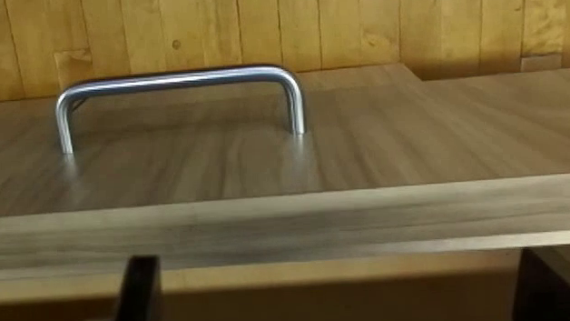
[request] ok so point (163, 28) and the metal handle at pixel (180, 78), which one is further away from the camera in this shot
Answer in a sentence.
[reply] Point (163, 28) is deeper.
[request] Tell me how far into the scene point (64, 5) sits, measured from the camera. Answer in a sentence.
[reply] I'd estimate 38 inches.
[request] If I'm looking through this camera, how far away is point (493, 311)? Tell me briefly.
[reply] Roughly 14 inches from the viewpoint.
